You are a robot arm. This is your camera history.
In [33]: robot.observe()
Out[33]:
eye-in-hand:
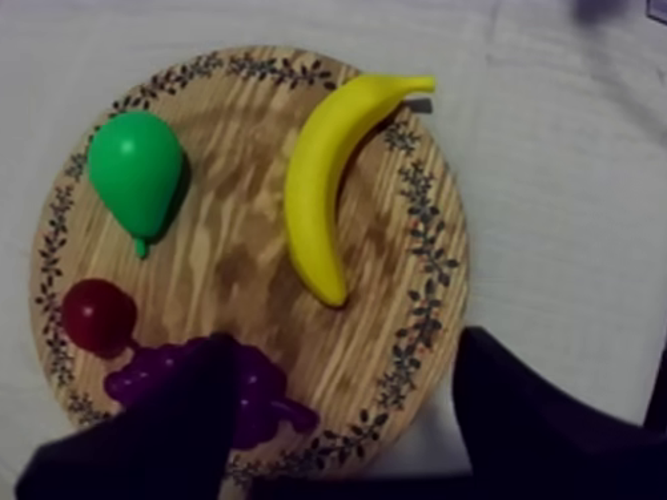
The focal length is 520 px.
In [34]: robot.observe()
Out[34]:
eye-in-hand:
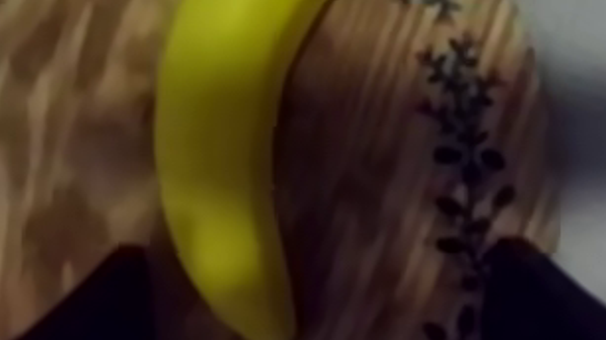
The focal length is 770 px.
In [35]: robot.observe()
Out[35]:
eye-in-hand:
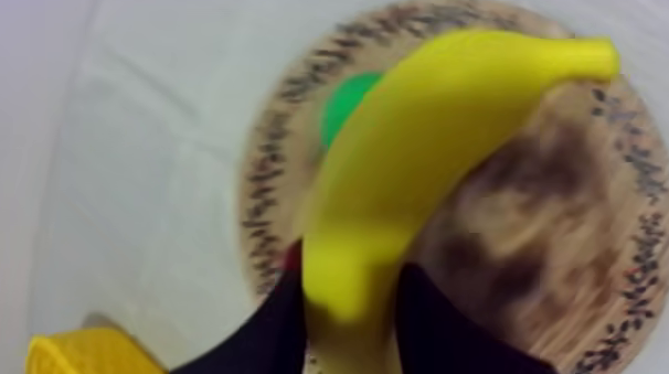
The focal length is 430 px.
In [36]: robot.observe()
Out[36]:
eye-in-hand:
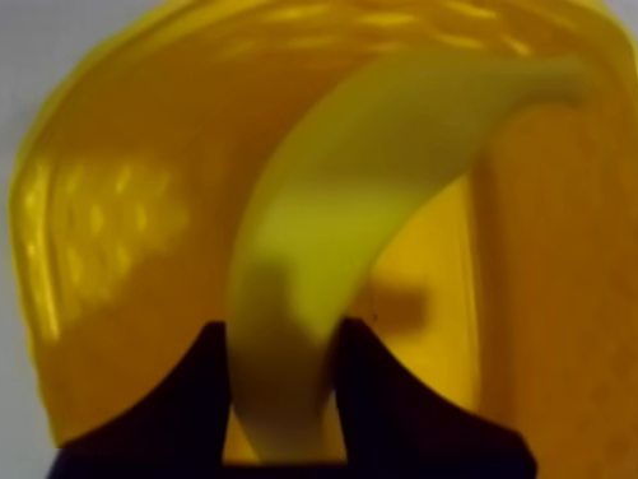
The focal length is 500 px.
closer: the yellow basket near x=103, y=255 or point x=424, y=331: yellow basket near x=103, y=255
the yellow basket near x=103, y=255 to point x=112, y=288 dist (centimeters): 1.4
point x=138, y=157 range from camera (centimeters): 17.8
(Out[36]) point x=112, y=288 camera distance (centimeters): 17.6
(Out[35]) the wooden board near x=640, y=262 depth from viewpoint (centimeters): 23.6
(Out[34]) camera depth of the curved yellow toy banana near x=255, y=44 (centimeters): 19.7
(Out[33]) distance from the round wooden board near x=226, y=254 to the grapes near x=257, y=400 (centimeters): 11.3
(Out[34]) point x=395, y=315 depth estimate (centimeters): 23.2
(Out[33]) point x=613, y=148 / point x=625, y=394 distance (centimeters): 16.7
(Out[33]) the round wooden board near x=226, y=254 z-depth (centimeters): 35.2
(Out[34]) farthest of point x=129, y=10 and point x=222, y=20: point x=129, y=10
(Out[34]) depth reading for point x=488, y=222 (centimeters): 22.2
